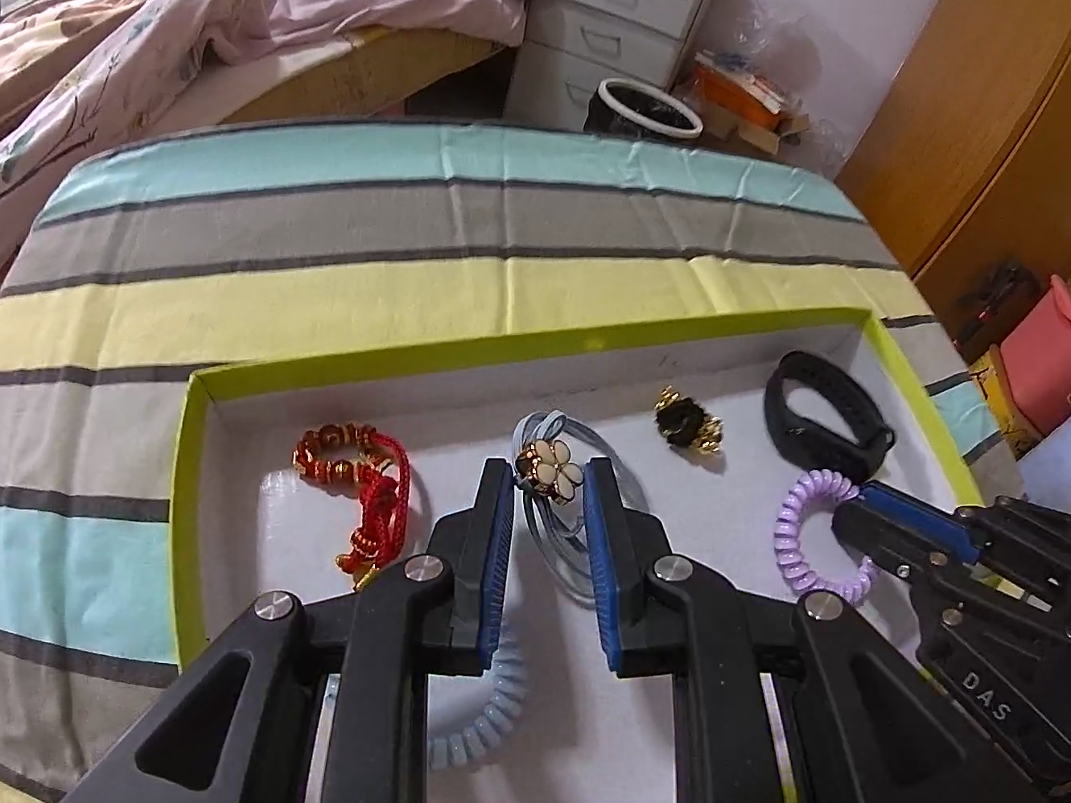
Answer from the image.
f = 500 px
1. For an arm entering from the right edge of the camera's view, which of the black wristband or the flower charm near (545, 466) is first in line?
the black wristband
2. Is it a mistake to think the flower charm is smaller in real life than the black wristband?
no
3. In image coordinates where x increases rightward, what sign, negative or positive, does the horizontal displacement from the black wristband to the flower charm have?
negative
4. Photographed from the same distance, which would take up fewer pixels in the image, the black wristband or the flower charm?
the flower charm
